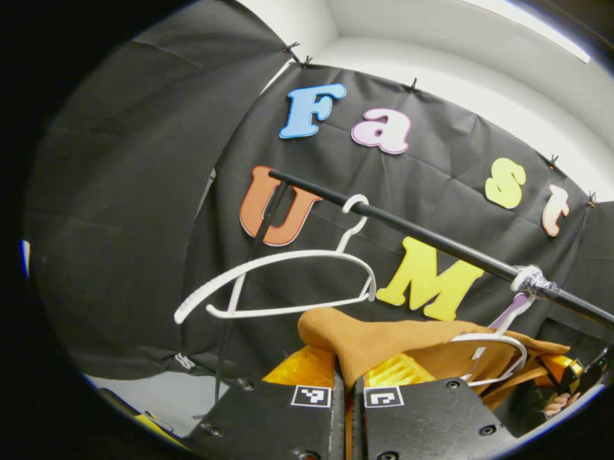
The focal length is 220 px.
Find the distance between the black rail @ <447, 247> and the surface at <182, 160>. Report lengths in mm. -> Roughly 855 mm
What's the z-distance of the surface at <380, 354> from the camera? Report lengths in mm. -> Roughly 92 mm
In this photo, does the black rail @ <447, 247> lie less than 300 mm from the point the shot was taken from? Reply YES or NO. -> YES
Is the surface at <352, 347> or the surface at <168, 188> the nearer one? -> The surface at <352, 347>
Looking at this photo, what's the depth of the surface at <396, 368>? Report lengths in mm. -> Roughly 81 mm
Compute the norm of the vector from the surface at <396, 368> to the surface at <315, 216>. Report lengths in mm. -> Roughly 649 mm
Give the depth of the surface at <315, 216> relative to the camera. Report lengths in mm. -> Roughly 716 mm
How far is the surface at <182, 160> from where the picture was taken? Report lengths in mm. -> Roughly 684 mm
